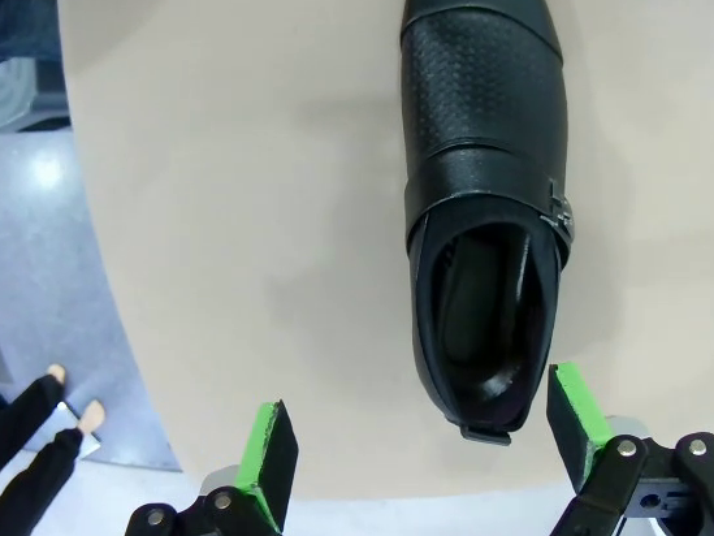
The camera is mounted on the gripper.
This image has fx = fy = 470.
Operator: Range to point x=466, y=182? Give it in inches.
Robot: I'd estimate 7.3 inches.
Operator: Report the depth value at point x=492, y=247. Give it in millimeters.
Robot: I'd say 245 millimeters.
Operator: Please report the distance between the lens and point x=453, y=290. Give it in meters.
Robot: 0.248 meters or so.
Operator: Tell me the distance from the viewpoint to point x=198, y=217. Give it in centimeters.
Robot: Depth: 29.2 centimeters.
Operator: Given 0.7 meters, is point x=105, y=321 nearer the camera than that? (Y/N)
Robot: N.
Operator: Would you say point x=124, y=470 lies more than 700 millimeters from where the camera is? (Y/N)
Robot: Y.
